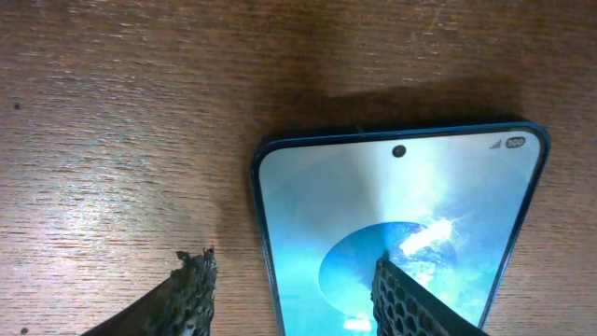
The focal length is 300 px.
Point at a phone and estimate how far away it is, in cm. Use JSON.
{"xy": [415, 192], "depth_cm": 8.3}
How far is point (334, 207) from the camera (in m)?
0.09
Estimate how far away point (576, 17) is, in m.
0.07
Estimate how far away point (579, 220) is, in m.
0.10
